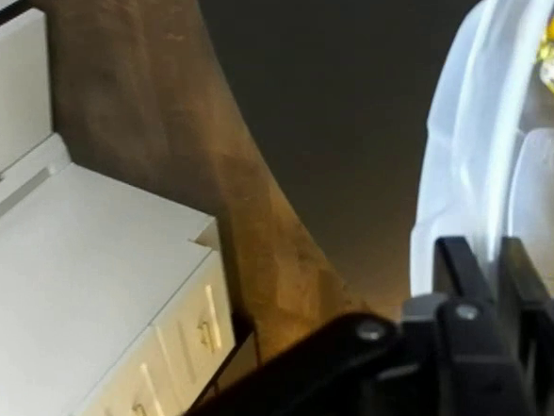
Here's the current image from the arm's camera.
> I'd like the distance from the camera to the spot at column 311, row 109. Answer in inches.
21.7 inches.
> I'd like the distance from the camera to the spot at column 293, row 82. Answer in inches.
21.4 inches.
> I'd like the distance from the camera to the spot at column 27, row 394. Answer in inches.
57.3 inches.
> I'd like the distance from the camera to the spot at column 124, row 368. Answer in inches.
59.8 inches.
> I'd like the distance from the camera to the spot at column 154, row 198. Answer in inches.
70.5 inches.
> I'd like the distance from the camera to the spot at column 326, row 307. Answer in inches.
69.6 inches.
